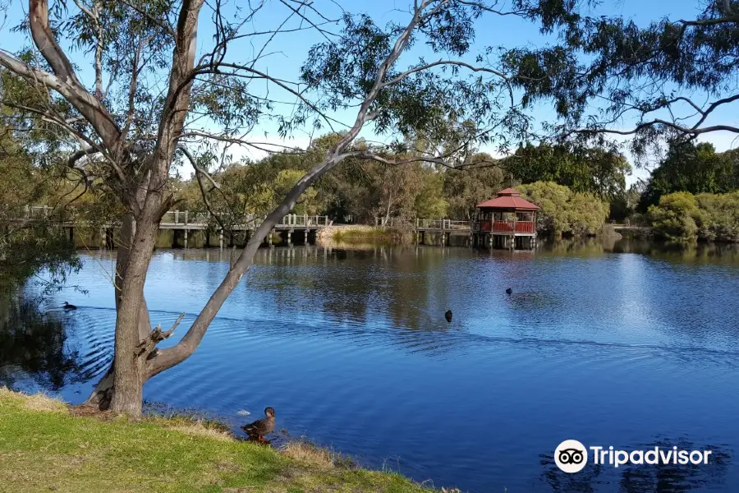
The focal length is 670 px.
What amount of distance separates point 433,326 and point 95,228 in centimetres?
895

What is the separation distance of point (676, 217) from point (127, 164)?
60.2m

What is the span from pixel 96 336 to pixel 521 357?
9.39 m

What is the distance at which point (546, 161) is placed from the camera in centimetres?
975

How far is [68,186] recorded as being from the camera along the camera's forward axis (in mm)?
18625

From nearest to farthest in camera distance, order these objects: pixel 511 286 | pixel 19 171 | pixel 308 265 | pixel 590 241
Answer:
pixel 19 171 → pixel 511 286 → pixel 308 265 → pixel 590 241

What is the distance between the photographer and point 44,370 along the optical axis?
12266 mm

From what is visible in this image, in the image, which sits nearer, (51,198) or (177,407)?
(177,407)

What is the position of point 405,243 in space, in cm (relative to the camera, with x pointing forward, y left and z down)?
(5144, -273, -22)

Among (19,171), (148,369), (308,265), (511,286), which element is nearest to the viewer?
(148,369)

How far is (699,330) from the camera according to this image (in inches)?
662

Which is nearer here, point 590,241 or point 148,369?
point 148,369

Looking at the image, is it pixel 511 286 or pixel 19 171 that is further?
pixel 511 286

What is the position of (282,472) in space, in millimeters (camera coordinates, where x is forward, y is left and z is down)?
(5711, 734, 1911)

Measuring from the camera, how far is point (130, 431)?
21.3ft

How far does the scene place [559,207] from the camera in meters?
61.9

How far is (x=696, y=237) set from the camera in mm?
60750

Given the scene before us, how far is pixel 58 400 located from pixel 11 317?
10271 mm

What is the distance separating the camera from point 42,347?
13984 millimetres

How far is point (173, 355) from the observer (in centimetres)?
798

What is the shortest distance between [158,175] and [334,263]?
25.9 meters

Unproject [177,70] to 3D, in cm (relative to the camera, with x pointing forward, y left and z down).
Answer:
(732, 208, -191)

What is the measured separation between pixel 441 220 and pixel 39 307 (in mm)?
39802
